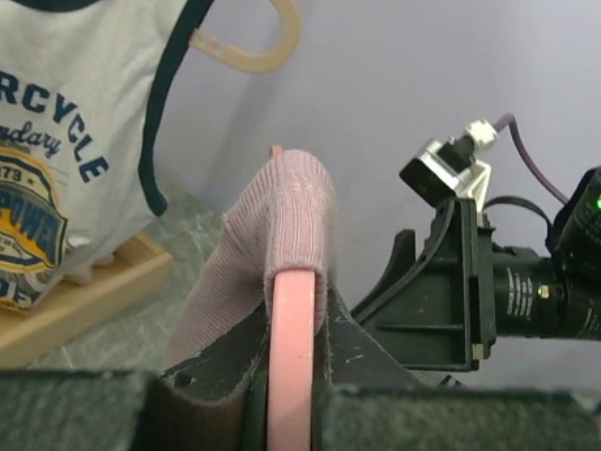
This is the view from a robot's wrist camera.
I'd like to know the distance between point (340,292) and point (403,317). Give it in mm. 602
Which object has the greater depth, point (340,292) or point (308,167)? point (340,292)
What's the depth of point (472,195) in this frame (mm)? 334
camera to point (183,201) distance pls
Give it in mm. 914
Guess how far point (524,305) is from the lens. Give it in mm. 310
Does point (388,17) fall at a range of less than 1500 millimetres from the camera? Yes
What's the distance from my viewpoint to point (403,317) (mm)? 285
Estimate, in the real 3D scene, the distance from point (524,305) to point (183,201). Give it in mm. 701
